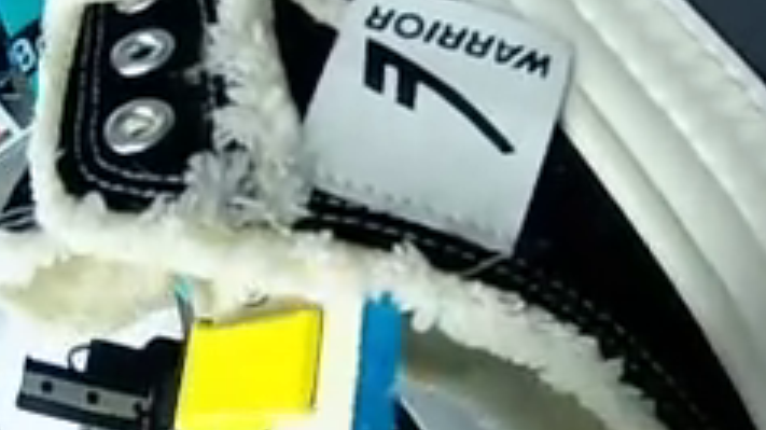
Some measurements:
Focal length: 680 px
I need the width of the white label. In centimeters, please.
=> About 3.5 cm.
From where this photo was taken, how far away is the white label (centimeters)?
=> About 9.6 cm.
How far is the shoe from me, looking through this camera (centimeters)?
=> About 8.9 cm.
